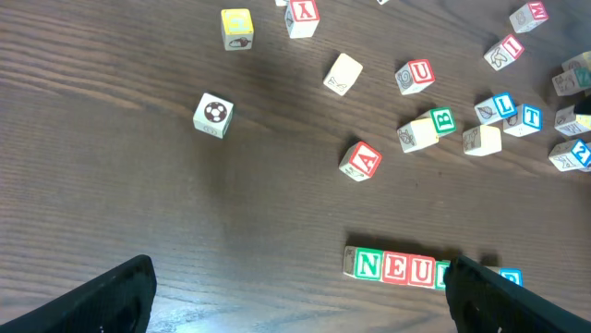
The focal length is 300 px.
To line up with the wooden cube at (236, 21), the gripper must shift left.
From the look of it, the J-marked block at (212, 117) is 11.3in from the camera.
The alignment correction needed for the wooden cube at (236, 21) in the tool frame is 2.5in to the left and 2.8in up.
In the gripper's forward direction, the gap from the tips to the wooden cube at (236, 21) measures 11.0in.
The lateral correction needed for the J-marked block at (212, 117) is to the left.
